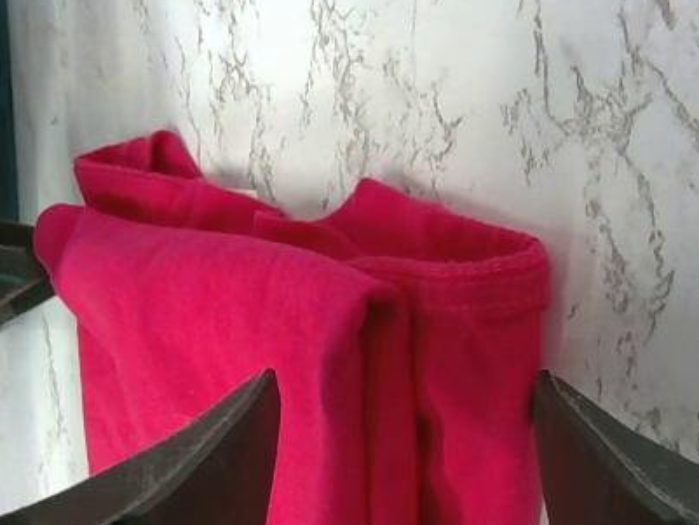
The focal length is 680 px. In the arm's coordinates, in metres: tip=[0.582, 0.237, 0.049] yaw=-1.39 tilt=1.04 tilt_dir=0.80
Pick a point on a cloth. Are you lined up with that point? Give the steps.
Cloth: pixel (391, 311)
Spot straight below the gripper: (449, 384)
Offset right in the picture ≈ -0.007 m
Offset up in the picture ≈ 0.018 m
Picture right, in the arm's axes = (cos(yaw), sin(yaw)) = (cos(-1.39), sin(-1.39)) = (0.180, -0.984)
Picture up, in the arm's axes = (-sin(yaw), cos(yaw)) = (0.984, 0.180)
Move = offset right × picture right + offset up × picture up = -0.007 × (0.180, -0.984) + 0.018 × (0.984, 0.180) = (0.016, 0.010) m
Goal = tip + move = (0.582, 0.237) + (0.016, 0.010) = (0.598, 0.247) m
Distance to move = √(0.016² + 0.010²) = 0.019 m
Lined up (within 0.02 m)? 0.019 < 0.02, so yes
